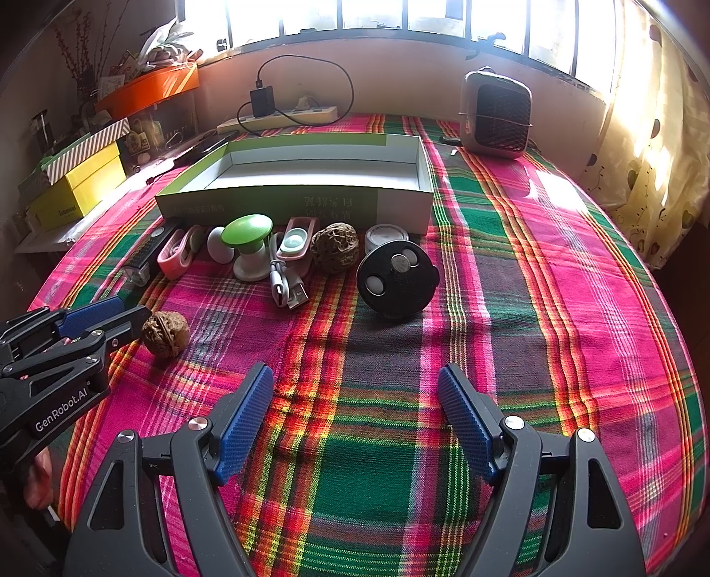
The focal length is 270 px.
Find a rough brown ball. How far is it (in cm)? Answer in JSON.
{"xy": [335, 247], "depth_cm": 15.0}
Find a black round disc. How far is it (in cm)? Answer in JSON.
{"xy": [396, 276], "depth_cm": 14.1}
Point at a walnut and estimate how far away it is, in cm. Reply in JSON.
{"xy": [165, 333], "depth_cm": 11.4}
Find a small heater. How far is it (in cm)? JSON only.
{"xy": [495, 112], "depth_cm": 27.9}
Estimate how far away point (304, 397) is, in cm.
11.6
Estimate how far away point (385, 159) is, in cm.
28.2
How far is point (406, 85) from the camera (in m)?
0.456
